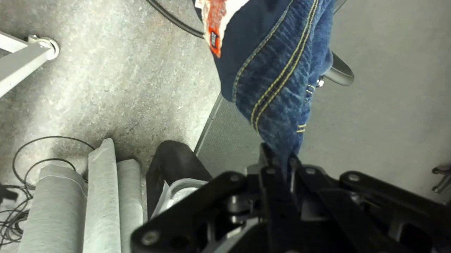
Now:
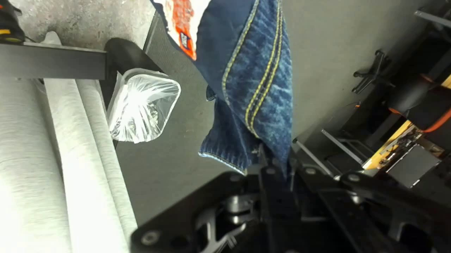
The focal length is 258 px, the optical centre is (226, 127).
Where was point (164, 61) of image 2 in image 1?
[214, 161]
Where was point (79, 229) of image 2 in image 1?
out of view
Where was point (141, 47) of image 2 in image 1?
[192, 149]
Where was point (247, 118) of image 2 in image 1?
moved
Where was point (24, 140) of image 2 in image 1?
out of view
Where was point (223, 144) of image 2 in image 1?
moved
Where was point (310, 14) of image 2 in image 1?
[374, 110]
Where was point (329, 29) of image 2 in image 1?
[397, 123]
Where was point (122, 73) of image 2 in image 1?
[169, 183]
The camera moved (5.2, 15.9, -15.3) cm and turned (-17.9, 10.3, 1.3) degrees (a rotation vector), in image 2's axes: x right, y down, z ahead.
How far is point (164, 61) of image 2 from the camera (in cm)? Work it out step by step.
Match in image 1: (214, 161)
Lens distortion: small
Without the rotation = (214, 161) rotated by (17.9, -10.3, -1.3) degrees = (166, 80)
Disparity in y = 80 - 61 = 19 px
Pixels from centre = 80 - 127 = -47 px
Depth = (focal length · move down - pixels from centre · move ahead) / disparity = (258 · 15.9 - (-47) · (-15.3)) / 19 = (4102.2 - 719.1) / 19 = 3383.1 / 19 = 178.1 cm
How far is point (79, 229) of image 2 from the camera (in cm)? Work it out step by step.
Match in image 1: out of view, so can't triangulate
Depth ≈ 68.0 cm
